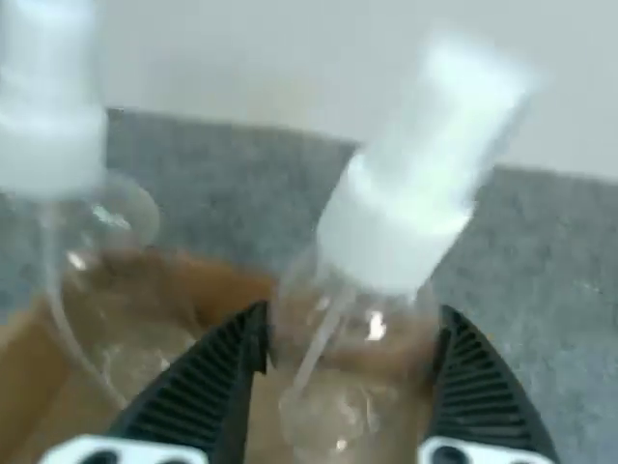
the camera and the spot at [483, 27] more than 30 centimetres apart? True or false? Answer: False.
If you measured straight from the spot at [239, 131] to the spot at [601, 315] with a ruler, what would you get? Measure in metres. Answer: Somewhere around 0.222 metres.
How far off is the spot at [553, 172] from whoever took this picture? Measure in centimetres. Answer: Around 27.0 centimetres.
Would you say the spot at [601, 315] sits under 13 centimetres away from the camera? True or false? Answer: False.
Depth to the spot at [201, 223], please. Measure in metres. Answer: Its depth is about 0.226 metres.
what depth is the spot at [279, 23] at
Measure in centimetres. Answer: Maybe 23.2 centimetres.
